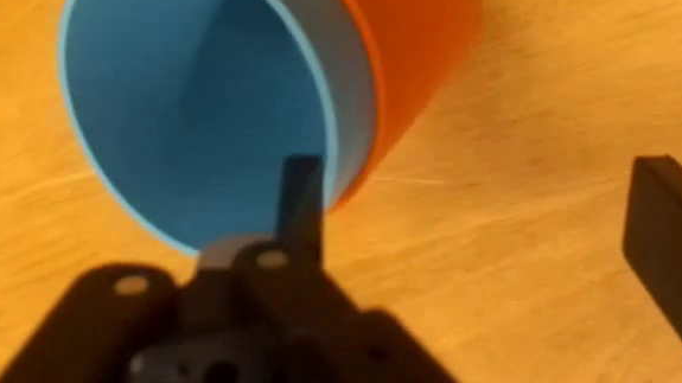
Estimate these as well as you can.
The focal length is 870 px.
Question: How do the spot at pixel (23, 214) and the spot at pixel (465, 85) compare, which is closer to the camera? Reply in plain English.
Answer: Looking at the spot at pixel (23, 214) and the spot at pixel (465, 85), what sits nearer the lens is the spot at pixel (465, 85).

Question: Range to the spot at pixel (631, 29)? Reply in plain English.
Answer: From the viewpoint of this photo, the spot at pixel (631, 29) is 0.256 m away.

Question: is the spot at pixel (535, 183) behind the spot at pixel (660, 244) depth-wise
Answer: Yes.

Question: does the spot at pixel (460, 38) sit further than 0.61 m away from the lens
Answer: No.

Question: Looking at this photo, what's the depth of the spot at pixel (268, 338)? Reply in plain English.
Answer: Measured from the camera, the spot at pixel (268, 338) is 0.111 m away.

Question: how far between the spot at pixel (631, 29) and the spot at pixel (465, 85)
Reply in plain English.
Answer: Straight-line distance, the spot at pixel (631, 29) to the spot at pixel (465, 85): 0.055 m.

